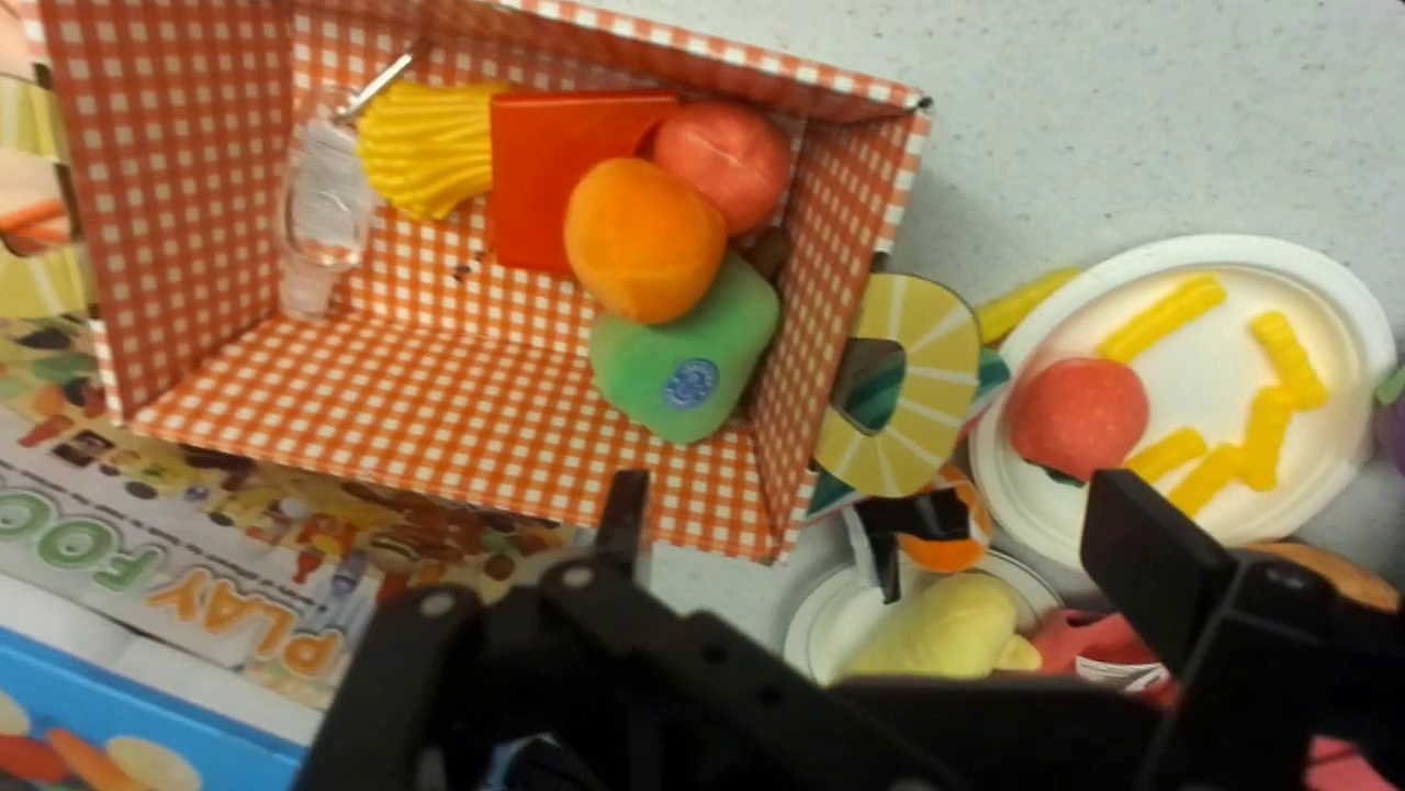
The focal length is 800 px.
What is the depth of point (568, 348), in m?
0.382
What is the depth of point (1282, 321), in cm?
34.3
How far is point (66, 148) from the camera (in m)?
0.255
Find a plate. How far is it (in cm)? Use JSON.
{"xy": [1202, 369], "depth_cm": 36.4}
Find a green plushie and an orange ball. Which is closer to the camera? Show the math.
Green plushie: pixel (671, 366), depth ≈ 31.0 cm
Orange ball: pixel (645, 229), depth ≈ 26.5 cm
Compare the depths: 26.5 < 31.0
Closer to the camera: orange ball
